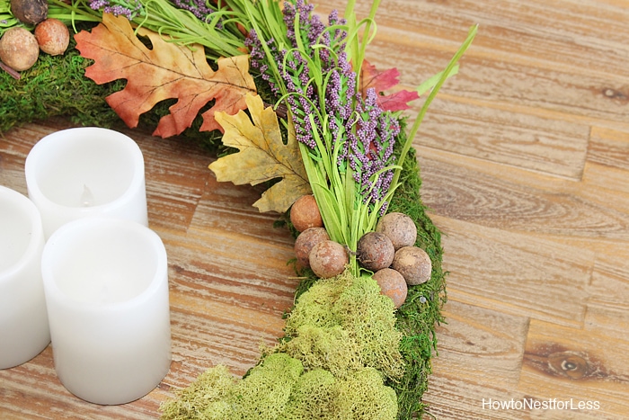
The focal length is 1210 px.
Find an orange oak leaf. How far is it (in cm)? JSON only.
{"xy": [163, 76], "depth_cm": 83.0}
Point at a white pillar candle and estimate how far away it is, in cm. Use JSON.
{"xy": [108, 308], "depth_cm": 70.0}
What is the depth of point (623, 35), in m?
1.030
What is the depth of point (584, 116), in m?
0.965
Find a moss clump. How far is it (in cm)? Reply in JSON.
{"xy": [349, 318], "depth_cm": 72.8}
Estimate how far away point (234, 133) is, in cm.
79.7
